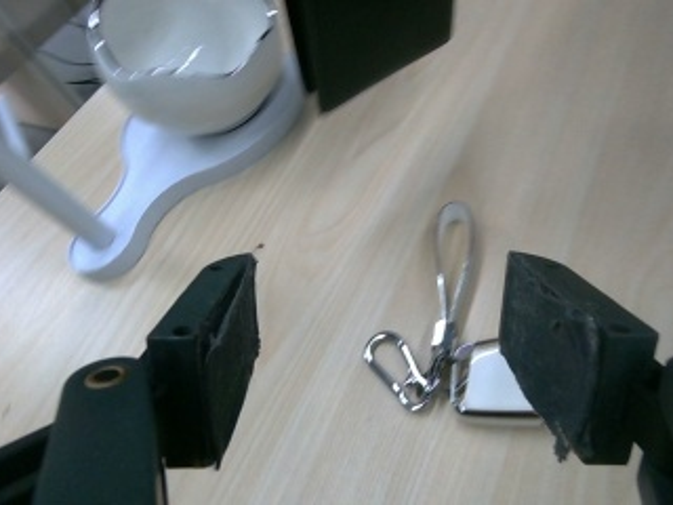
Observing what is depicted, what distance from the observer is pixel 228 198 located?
1.113 feet

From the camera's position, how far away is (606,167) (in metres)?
0.261

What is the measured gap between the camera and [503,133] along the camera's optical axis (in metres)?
0.297

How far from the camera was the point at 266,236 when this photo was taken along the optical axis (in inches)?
12.14

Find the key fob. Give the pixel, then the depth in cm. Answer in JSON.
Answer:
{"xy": [488, 384], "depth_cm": 20.6}

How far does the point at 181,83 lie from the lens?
29.3cm

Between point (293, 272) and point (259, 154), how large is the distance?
0.113 metres

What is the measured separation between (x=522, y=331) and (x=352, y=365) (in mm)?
157

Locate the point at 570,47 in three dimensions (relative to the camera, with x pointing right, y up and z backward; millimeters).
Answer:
(168, 147, -322)

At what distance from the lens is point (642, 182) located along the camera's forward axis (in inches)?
9.84

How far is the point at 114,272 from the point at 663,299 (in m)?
0.332

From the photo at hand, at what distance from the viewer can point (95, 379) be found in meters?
0.068

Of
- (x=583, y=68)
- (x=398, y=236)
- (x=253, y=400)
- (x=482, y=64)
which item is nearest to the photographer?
(x=253, y=400)

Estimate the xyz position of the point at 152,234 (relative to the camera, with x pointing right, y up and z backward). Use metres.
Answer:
(-0.137, 0.013, -0.342)

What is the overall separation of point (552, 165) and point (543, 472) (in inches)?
6.83

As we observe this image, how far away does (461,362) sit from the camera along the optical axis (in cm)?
21.6

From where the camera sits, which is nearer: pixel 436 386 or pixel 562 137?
pixel 436 386

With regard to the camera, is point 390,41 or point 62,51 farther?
point 62,51
